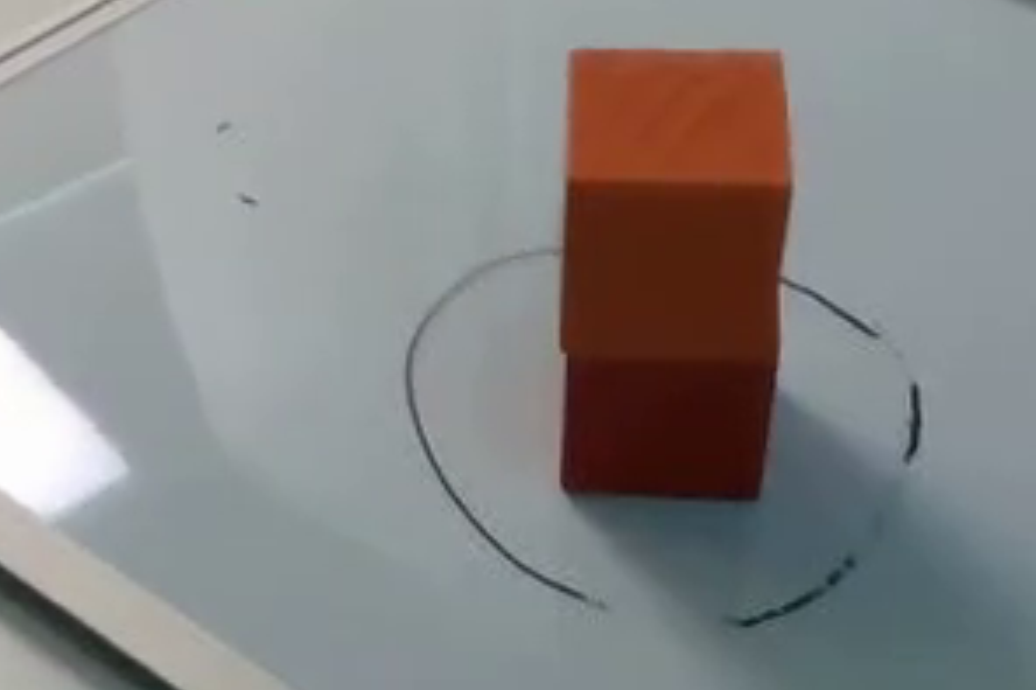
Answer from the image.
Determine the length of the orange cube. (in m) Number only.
0.105

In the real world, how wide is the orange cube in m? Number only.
0.047

